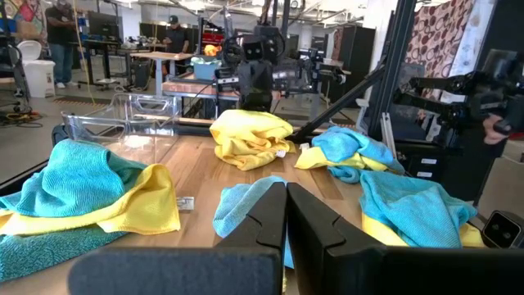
The horizontal and vertical correction to target the blue towel at (230, 216) is 1.9 inches left and 4.5 inches down.
The gap between the jaw tips and the teal microfiber towel at (31, 253) is about 12.6 inches.
The separation between the fingertips and the teal-blue microfiber towel at (88, 176) measures 12.6 inches.
The remaining forward travel before the fingers are even with the blue towel at (230, 216) is 6.1 inches.
